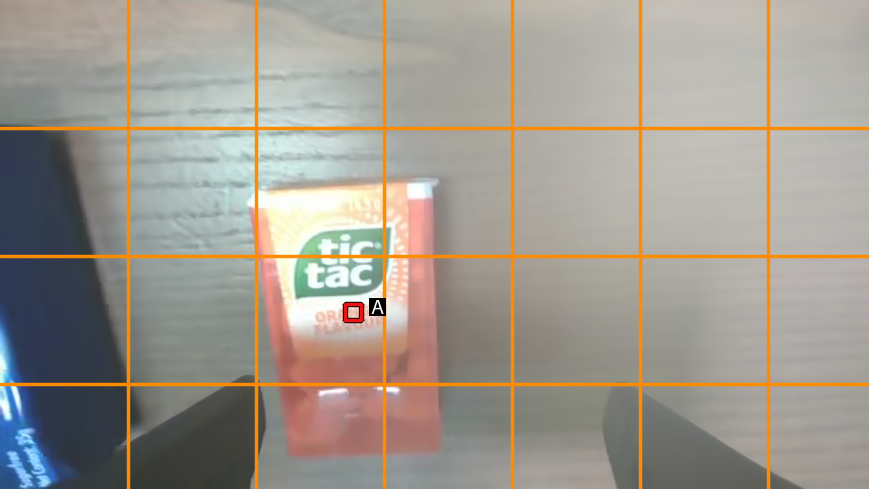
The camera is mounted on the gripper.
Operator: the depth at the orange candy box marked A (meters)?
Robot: 0.098 metres
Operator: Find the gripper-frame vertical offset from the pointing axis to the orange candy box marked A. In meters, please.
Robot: 0.018 metres up
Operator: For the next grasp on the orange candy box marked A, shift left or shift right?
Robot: left
